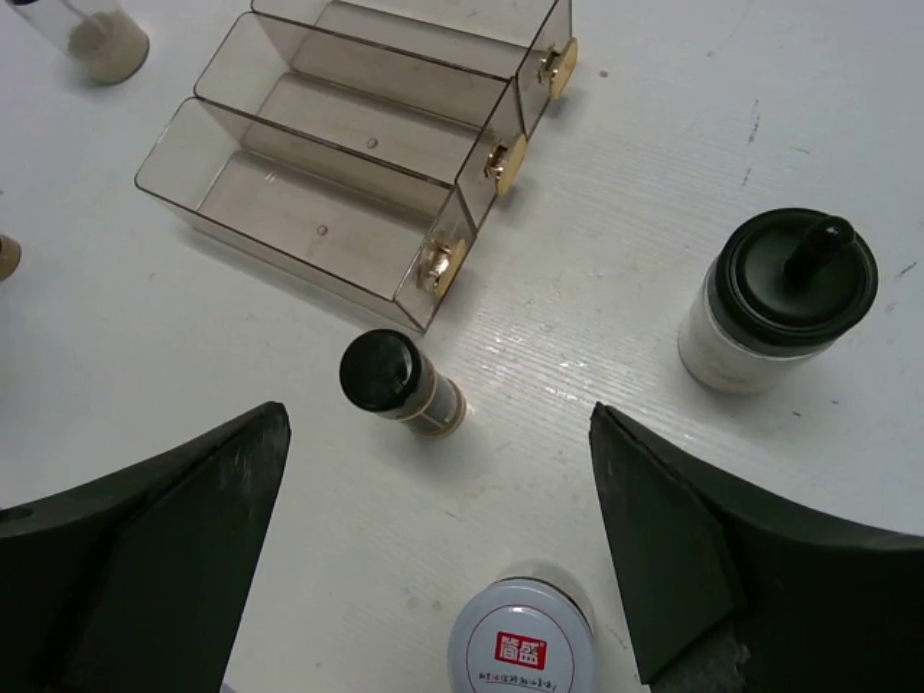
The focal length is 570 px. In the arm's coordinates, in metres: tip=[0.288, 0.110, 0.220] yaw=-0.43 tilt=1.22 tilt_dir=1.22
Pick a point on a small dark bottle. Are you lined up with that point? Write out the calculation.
Small dark bottle: pixel (390, 378)
Where the gripper would land if it went straight down: (522, 489)
Gap right in the image ≈ -0.049 m
Gap up in the image ≈ 0.041 m
Image right, in the arm's axes = (cos(yaw), sin(yaw)) = (cos(-0.43), sin(-0.43)) = (0.909, -0.417)
Image up, in the arm's axes = (-sin(yaw), cos(yaw)) = (0.417, 0.909)
Move = gap right × image right + gap up × image up = -0.049 × (0.909, -0.417) + 0.041 × (0.417, 0.909) = (-0.027, 0.058) m
Target = tip + move = (0.288, 0.110) + (-0.027, 0.058) = (0.261, 0.168) m
Distance to move = √((-0.027)² + 0.058²) = 0.064 m
Lined up (within 0.02 m)? 0.064 ≥ 0.02, so no
